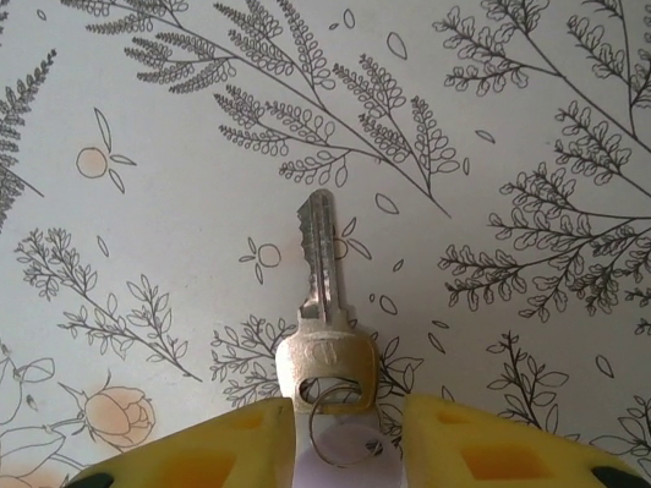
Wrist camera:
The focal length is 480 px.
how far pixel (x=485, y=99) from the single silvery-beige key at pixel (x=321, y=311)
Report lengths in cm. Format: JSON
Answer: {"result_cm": 6.2}
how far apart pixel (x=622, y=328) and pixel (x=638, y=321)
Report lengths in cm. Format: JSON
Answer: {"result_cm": 0.4}
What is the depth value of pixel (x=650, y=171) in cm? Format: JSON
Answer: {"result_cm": 10.2}
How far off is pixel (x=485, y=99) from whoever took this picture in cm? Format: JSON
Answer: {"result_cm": 10.7}
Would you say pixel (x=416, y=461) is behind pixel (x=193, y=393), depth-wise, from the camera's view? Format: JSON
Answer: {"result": false}
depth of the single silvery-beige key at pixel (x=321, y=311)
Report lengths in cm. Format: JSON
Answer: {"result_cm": 11.4}
